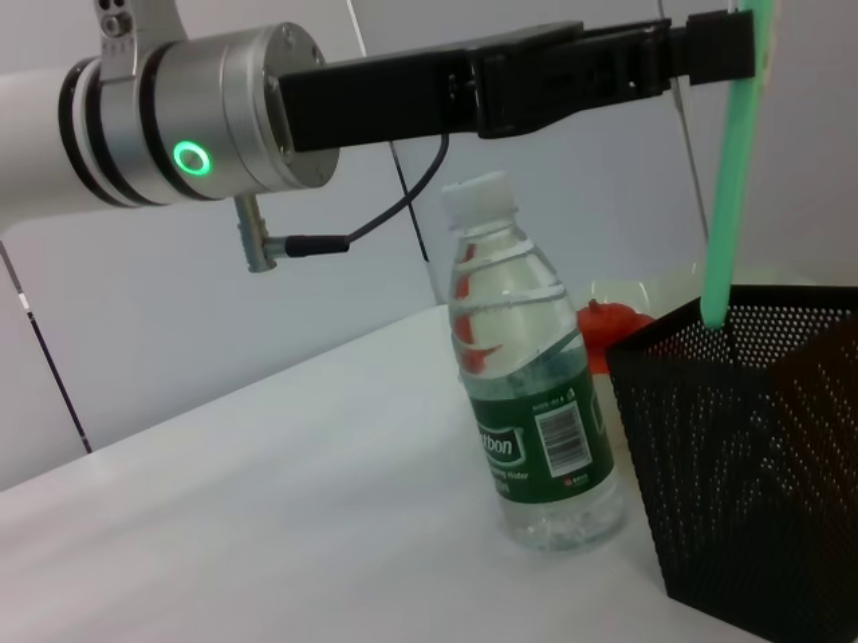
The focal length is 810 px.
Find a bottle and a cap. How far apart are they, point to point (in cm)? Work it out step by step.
Bottle: at (519, 348), depth ≈ 35.8 cm
Cap: at (484, 200), depth ≈ 35.3 cm
Gap across the image ≈ 6.7 cm
Depth gap = 35.8 - 35.3 = 0.5 cm
Straight-line distance = √(gap across the image² + depth gap²) = √(6.7² + 0.5²) = 6.7 cm
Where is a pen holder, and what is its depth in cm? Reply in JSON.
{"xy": [740, 411], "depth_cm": 26.2}
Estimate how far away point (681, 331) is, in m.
0.328
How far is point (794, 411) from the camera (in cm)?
25.5
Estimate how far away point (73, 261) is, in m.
0.782
